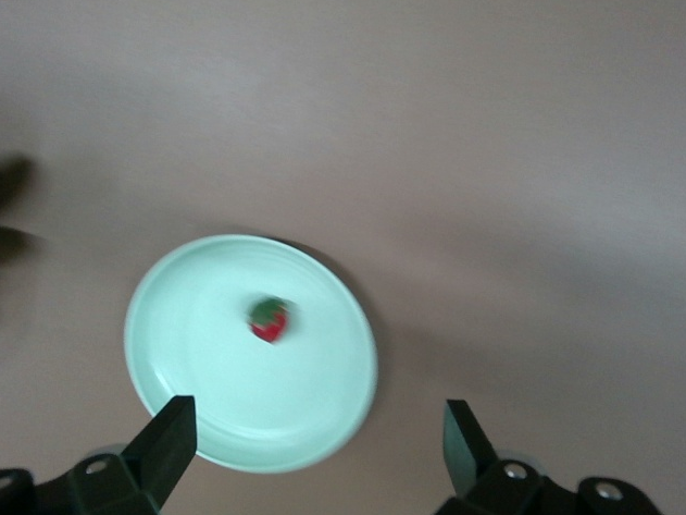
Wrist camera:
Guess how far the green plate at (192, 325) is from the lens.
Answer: 35 cm.
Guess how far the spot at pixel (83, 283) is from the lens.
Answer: 36 cm.
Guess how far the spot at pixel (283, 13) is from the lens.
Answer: 30 cm.
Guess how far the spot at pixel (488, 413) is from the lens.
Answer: 34 cm.
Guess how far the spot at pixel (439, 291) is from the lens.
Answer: 33 cm.
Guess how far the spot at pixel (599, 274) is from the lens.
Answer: 31 cm.
